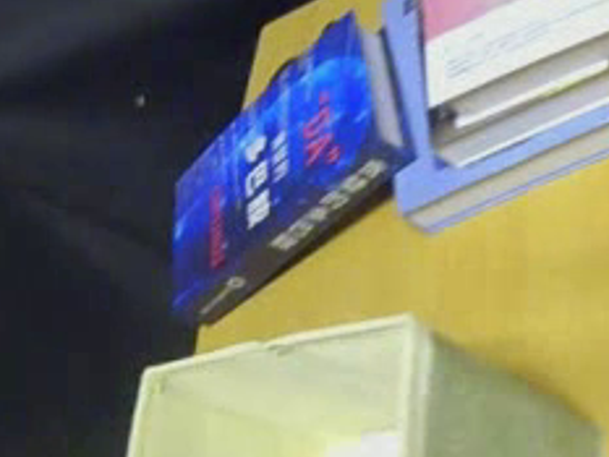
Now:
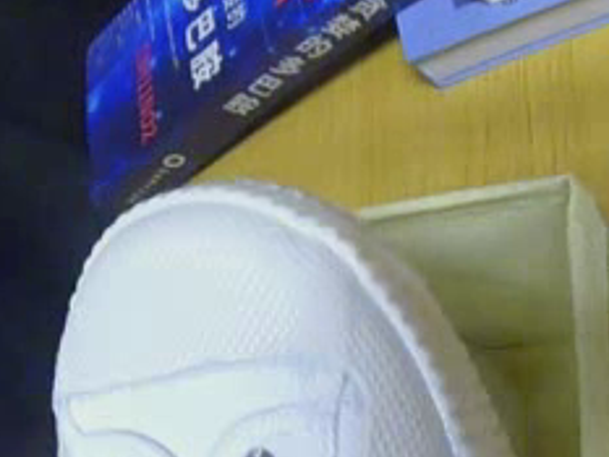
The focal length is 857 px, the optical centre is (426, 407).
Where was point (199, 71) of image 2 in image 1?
[254, 214]
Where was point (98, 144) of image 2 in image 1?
[180, 265]
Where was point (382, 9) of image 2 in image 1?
[382, 171]
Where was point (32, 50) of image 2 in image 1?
[140, 168]
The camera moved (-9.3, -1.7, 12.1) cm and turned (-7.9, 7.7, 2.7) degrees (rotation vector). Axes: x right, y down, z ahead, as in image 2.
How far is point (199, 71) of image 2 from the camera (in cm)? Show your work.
In image 1: (254, 214)
Lens distortion: too large to triangulate
Estimated depth: about 46.9 cm
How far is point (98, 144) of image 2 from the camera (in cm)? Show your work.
In image 1: (180, 265)
Lens distortion: too large to triangulate
Estimated depth: about 54.9 cm
